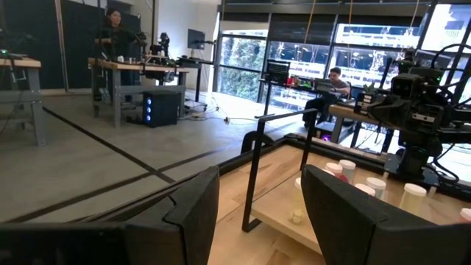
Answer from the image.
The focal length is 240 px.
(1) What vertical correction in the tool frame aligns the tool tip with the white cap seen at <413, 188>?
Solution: Down 139 mm
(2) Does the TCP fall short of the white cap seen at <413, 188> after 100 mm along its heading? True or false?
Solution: True
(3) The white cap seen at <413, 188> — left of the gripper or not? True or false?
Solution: False
